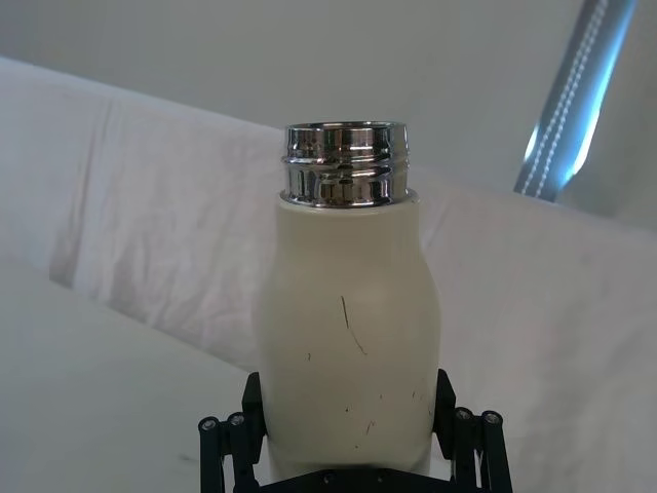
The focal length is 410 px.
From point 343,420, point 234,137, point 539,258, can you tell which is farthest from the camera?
point 234,137

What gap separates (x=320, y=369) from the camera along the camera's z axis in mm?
131

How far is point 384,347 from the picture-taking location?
128mm

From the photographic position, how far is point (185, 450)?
1.217ft

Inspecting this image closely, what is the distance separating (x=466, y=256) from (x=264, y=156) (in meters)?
0.293

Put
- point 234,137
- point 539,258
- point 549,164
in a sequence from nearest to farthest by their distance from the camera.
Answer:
point 539,258, point 234,137, point 549,164

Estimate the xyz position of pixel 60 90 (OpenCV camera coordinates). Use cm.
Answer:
(-44.1, -26.3, 64.9)

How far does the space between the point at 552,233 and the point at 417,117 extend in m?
0.355

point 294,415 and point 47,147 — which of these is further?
point 47,147

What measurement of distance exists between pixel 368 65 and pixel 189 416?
0.614 meters

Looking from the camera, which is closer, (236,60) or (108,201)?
(108,201)

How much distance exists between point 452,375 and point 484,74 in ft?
1.584

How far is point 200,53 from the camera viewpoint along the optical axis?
2.676 feet

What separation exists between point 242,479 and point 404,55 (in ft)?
2.296

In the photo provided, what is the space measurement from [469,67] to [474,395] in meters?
0.512

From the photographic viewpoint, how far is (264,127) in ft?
1.828

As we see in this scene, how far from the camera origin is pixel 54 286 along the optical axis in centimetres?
60.8

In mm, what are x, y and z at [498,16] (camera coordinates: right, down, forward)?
(263, -373, 633)

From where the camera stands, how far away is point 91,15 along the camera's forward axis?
88.5cm

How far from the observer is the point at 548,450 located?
18.81 inches

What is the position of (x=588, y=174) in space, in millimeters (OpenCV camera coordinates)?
(405, -125, 633)

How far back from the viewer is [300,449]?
0.142m

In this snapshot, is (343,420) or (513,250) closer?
(343,420)
